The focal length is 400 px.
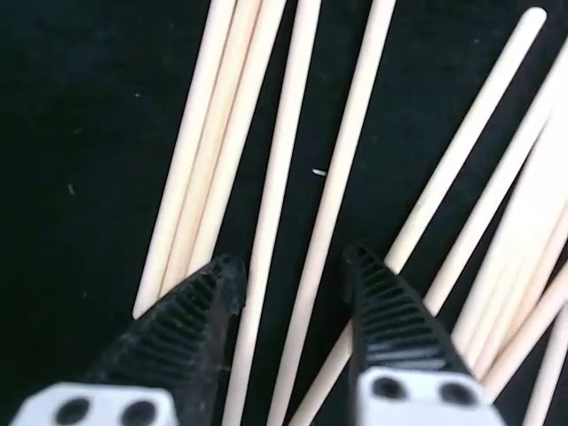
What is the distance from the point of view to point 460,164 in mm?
121

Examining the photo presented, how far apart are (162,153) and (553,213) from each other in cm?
12.1

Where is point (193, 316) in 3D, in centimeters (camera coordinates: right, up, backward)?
(-2.1, -2.7, -9.8)

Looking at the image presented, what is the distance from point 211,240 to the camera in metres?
0.12

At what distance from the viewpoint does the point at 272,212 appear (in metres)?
0.12

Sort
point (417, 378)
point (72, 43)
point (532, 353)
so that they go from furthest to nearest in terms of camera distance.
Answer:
point (532, 353) → point (72, 43) → point (417, 378)

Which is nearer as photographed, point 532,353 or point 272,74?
point 272,74

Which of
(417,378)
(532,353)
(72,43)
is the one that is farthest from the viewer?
(532,353)

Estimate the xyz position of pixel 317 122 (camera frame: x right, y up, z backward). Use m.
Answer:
(0.011, 0.024, -0.115)

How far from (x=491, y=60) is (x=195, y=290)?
0.11m

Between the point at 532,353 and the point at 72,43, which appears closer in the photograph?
the point at 72,43

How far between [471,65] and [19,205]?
5.27 inches

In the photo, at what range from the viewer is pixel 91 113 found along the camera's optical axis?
0.11m

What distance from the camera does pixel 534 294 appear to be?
133 mm

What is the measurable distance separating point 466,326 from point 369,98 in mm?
81

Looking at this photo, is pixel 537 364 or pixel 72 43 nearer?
pixel 72 43

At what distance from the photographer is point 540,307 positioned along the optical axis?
13.4 cm

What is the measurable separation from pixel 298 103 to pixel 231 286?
0.180 ft

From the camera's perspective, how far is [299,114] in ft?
0.38

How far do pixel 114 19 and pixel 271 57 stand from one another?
1.63 inches

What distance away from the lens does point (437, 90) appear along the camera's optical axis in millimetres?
118

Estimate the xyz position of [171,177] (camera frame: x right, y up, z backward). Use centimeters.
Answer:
(-3.0, 0.8, -11.3)

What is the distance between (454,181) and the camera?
0.12 m
